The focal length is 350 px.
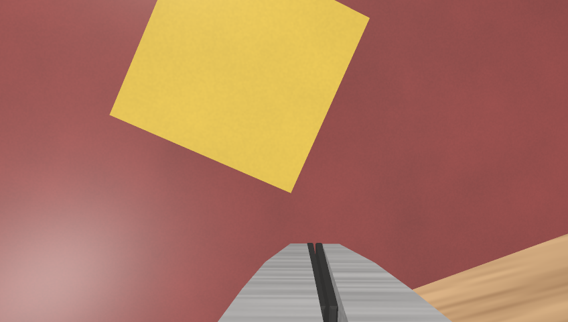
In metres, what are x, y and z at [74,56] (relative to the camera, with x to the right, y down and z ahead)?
(-0.072, -0.036, 0.119)

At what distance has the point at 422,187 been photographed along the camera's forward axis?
0.134m

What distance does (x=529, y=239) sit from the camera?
0.140m

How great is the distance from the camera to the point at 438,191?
0.441ft

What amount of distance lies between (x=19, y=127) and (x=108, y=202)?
39 millimetres

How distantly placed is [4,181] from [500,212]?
0.603ft

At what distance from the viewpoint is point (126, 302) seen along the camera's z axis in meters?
0.128

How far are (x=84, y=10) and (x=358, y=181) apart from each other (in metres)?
0.113

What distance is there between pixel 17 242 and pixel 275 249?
92mm

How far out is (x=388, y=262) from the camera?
0.444 feet

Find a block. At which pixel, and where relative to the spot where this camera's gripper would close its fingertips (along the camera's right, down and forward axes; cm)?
(241,79), offset (-1.8, -5.0, -2.1)

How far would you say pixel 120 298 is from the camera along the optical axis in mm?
128

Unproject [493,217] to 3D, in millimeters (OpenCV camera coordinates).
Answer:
(83, 22, 137)

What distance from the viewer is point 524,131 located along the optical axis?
13.5 cm

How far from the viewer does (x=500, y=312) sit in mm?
142
